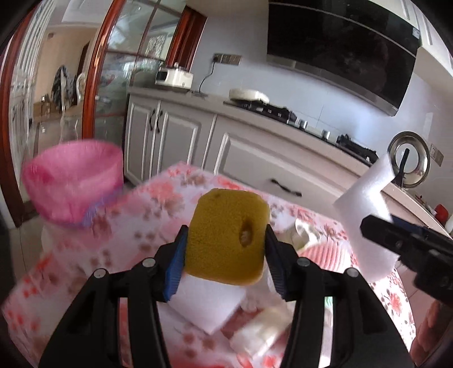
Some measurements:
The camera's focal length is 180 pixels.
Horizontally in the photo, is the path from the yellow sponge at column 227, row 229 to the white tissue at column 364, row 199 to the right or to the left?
Right

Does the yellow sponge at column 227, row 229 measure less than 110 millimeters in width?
Yes

